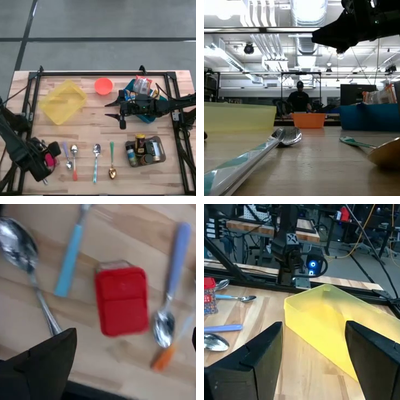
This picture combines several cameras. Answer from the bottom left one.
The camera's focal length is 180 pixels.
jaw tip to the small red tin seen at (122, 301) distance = 5.7 centimeters.
